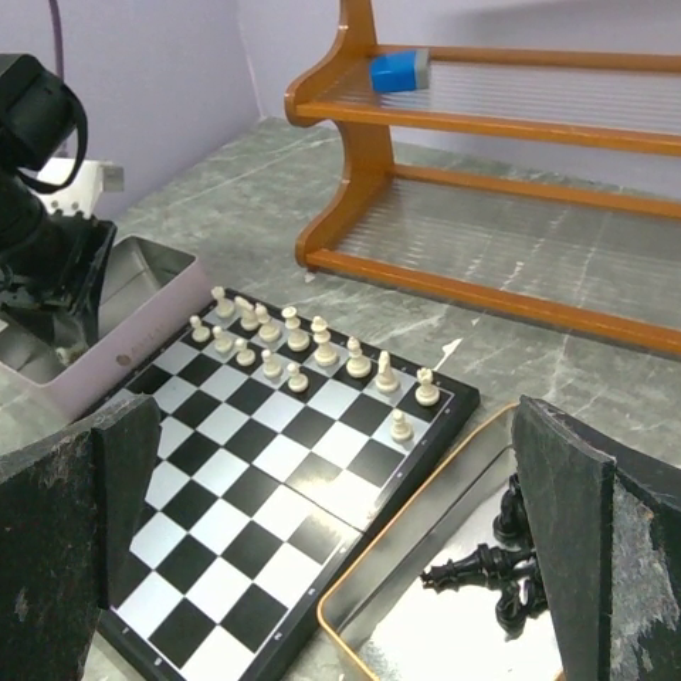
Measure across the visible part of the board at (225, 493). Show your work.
Real size ≈ 28.2 cm
Endpoints: (113, 646), (342, 335)
Size in the image = √((342 - 113)² + (646 - 335)²) = 386 px
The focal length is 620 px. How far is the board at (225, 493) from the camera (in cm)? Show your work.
Depth = focal length × real size / size in the image = 620 × 28.2 / 386 = 45.3 cm
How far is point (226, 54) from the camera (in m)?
0.875
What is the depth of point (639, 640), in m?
0.084
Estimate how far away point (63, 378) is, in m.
0.509
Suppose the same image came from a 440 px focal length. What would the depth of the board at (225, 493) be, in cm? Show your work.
Depth = focal length × real size / size in the image = 440 × 28.2 / 386 = 32.1 cm
